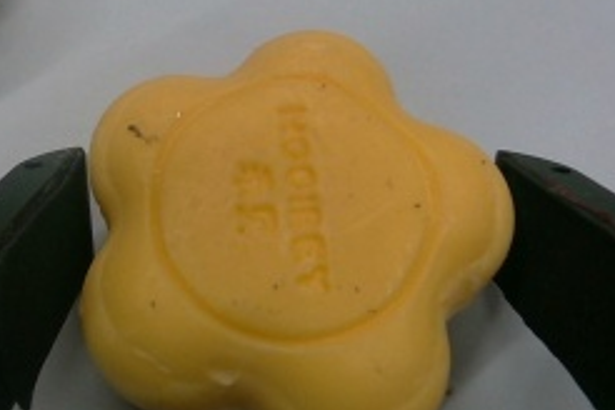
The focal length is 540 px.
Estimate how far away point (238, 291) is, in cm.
6.8
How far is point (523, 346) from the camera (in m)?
0.10
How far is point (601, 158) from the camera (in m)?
0.11
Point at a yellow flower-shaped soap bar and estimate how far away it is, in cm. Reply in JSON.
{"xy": [311, 216], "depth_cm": 7.2}
